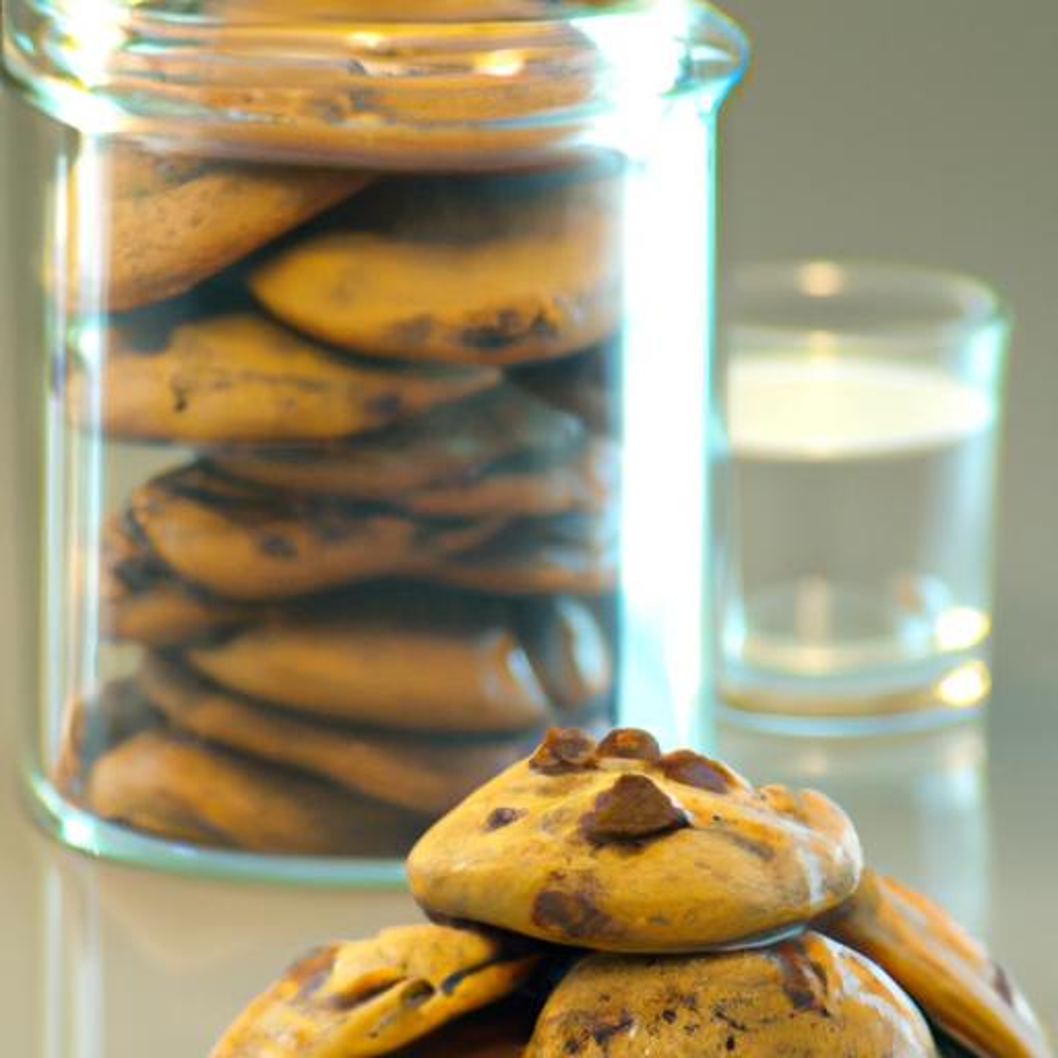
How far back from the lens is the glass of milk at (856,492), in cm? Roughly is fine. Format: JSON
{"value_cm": 102}
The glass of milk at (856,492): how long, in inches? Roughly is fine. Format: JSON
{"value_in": 4}
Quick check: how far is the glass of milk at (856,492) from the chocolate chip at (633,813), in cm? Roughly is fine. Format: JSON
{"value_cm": 29}
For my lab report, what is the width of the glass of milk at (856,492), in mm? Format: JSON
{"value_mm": 57}
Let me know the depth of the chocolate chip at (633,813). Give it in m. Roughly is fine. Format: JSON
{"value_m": 0.73}
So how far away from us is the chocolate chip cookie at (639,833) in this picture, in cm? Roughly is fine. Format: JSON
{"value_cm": 73}
